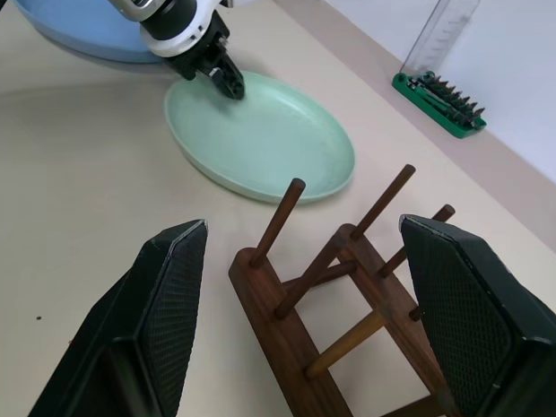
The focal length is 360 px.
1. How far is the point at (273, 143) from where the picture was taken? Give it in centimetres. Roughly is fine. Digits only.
36
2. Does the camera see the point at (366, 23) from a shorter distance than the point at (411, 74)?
No
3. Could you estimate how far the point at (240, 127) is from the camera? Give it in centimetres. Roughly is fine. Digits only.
36
